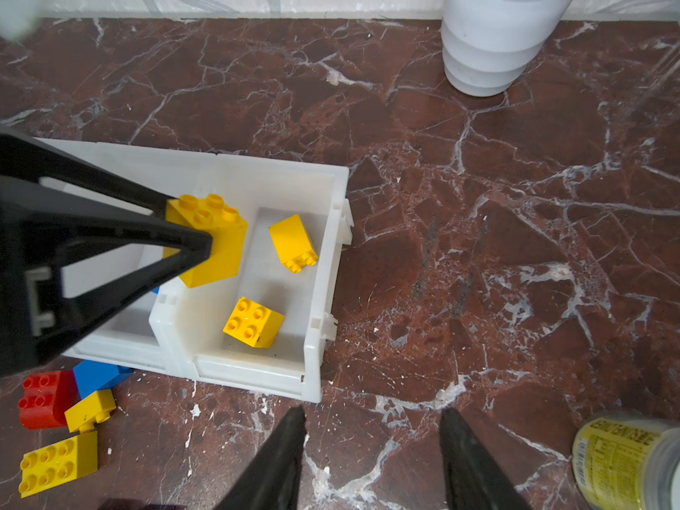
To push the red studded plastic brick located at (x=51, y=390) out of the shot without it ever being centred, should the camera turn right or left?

Right.

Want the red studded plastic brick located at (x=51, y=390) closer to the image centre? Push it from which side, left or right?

Left.

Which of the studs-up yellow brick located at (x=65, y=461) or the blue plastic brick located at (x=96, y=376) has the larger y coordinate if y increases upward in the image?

The blue plastic brick.

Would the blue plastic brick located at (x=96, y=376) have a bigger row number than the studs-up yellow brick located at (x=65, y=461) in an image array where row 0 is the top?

No.

